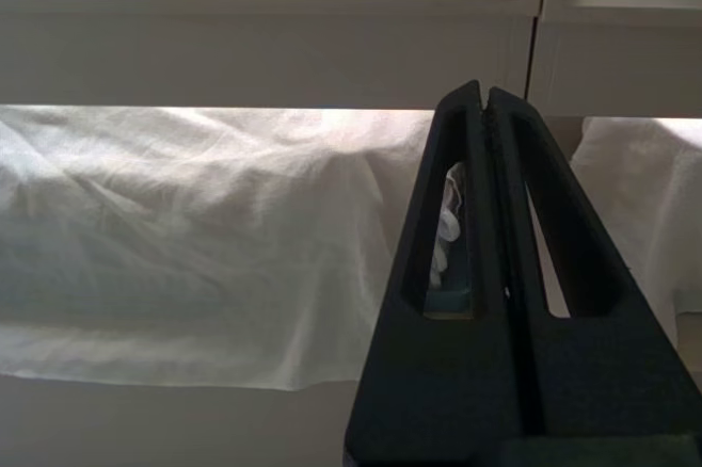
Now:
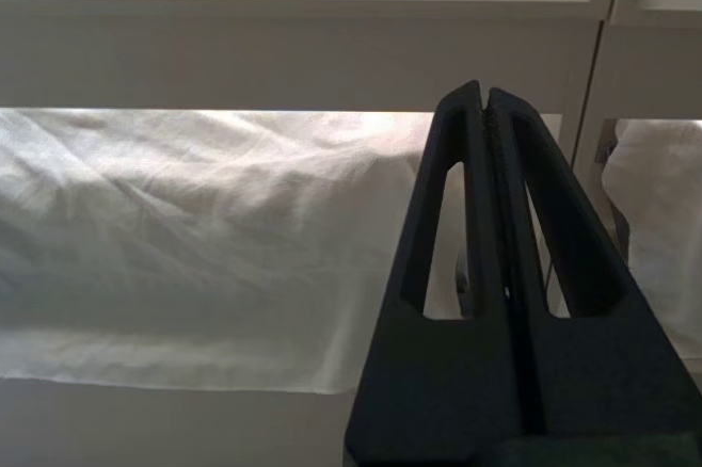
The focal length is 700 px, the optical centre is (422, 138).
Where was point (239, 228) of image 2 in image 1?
[198, 224]
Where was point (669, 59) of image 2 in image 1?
[604, 55]
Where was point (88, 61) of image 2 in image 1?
[22, 57]
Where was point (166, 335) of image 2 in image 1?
[129, 331]
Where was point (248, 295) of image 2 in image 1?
[209, 292]
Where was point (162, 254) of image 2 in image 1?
[123, 250]
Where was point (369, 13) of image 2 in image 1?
[299, 9]
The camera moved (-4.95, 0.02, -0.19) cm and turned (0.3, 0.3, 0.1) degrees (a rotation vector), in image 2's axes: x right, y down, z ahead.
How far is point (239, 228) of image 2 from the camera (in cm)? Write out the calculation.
Match in image 1: (198, 224)
Lens distortion: small
Corrected for the turn = (198, 224) rotated by (-0.3, -0.3, -0.1) degrees = (194, 228)
Parallax in x = 194 - 239 = -45 px
Pixels from centre = 194 - 422 = -228 px
Depth = (focal length * move right - pixels from centre * move ahead) / parallax = (700 * (-4.95) - (-228) * (-0.19)) / (-45) = (-3465 - 43.32) / (-45) = -3508.32 / (-45) = 78.0 cm
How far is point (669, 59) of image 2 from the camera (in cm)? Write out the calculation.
Match in image 1: (604, 55)
Lens distortion: small
Corrected for the turn = (604, 55) rotated by (-0.3, -0.3, -0.1) degrees = (600, 59)
Parallax in x = 600 - 669 = -69 px
Pixels from centre = 600 - 422 = 178 px
Depth = (focal length * move right - pixels from centre * move ahead) / parallax = (700 * (-4.95) - 178 * (-0.19)) / (-69) = (-3465 - (-33.82)) / (-69) = -3431.18 / (-69) = 49.7 cm
